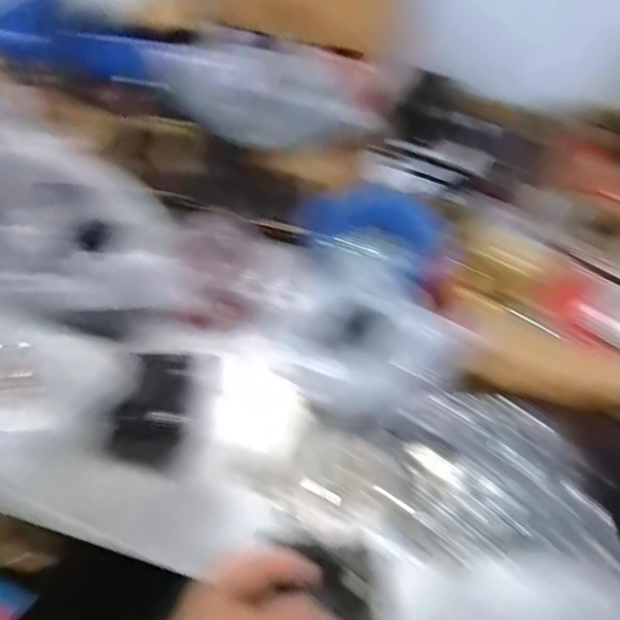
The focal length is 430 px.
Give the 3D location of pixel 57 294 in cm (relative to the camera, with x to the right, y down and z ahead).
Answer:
(-23.0, -1.4, 39.4)

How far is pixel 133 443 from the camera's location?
395 millimetres

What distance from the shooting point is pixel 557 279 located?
48.6cm

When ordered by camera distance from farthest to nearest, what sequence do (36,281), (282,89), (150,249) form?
(282,89) → (150,249) → (36,281)

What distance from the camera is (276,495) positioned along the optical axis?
38.2cm

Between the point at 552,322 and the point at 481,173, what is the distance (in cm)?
27.6

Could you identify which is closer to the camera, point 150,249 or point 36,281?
point 36,281

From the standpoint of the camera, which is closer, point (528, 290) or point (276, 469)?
point (276, 469)

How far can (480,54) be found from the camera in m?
1.55

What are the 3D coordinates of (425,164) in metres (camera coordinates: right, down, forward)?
(0.172, -0.216, 0.645)

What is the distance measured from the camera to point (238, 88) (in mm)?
511

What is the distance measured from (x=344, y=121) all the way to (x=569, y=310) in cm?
36.3

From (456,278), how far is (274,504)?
0.33 metres

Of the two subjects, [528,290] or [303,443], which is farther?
[528,290]

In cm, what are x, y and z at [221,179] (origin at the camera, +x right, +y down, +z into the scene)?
(-11.2, -16.5, 54.7)

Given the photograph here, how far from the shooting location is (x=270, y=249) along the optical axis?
534 millimetres

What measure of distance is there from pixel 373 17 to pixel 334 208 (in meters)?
0.44

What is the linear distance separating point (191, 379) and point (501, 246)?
0.37 m

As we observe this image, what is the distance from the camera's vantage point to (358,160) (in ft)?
2.05

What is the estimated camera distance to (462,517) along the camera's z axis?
368mm

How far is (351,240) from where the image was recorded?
54.9 cm

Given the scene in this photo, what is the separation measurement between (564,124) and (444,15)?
1.14 metres

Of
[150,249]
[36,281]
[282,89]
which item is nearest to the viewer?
[36,281]
